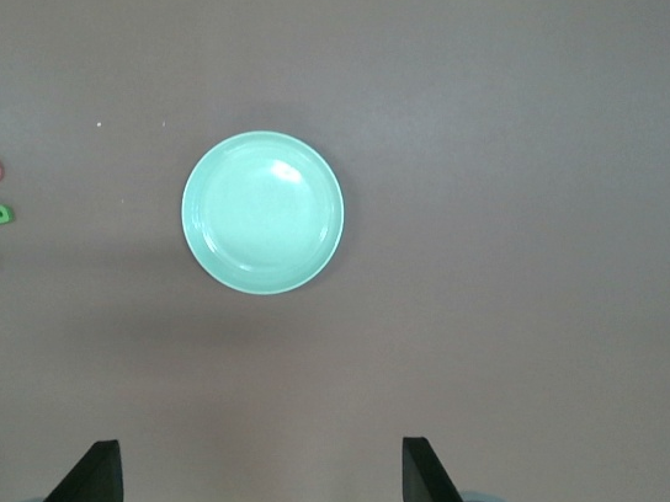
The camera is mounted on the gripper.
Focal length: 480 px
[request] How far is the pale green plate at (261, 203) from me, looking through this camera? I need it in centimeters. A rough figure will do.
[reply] Somewhere near 60 centimeters.
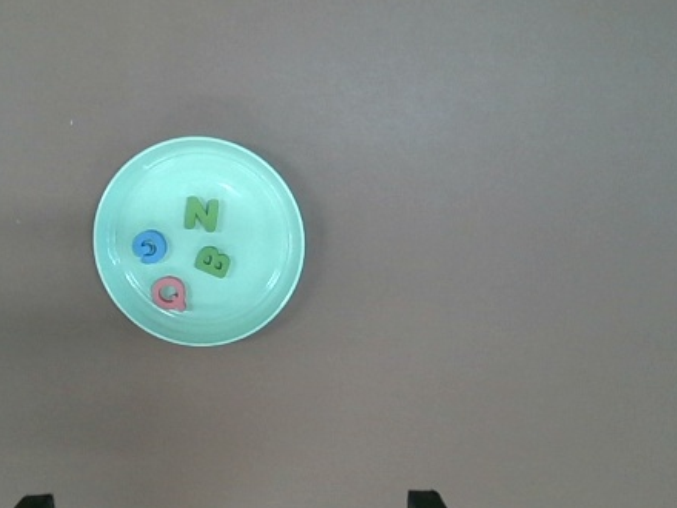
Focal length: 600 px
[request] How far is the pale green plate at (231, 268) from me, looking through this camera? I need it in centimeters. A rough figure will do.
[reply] Somewhere near 58 centimeters.
